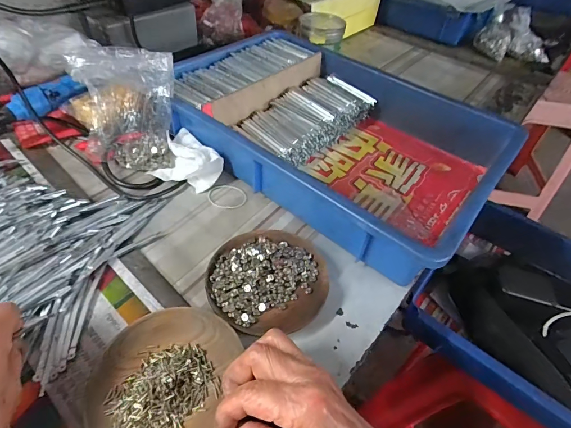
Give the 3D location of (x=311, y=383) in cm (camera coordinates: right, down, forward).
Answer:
(1.6, 10.7, 21.5)

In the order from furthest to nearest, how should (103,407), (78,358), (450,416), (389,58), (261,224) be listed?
(450,416), (389,58), (261,224), (78,358), (103,407)

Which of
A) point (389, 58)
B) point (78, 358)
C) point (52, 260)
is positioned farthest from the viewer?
point (389, 58)

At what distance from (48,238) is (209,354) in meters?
0.193

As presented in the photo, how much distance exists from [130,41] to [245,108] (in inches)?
9.04

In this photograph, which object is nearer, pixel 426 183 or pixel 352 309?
pixel 352 309

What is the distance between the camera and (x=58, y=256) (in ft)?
1.050

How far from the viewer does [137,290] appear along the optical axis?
0.327 meters

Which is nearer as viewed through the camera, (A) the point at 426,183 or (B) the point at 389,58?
(A) the point at 426,183

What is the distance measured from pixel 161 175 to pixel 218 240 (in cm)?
12.5

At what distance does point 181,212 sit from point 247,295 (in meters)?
0.144

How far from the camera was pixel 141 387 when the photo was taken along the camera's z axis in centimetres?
25.5

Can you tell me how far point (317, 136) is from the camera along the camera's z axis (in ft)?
1.549

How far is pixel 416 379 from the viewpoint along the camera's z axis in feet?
2.175

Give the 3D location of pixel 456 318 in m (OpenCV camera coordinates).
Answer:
(0.256, 0.156, 0.512)

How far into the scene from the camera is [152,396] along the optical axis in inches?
9.87

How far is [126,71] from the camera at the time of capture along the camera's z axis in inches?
14.71

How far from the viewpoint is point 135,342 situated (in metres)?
0.282

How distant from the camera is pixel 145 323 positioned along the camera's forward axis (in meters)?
0.291

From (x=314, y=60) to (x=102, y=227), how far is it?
15.67 inches

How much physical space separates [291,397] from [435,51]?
0.927 meters

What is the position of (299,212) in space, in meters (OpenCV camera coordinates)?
(0.017, -0.002, 0.396)

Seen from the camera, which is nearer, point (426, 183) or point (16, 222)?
point (16, 222)
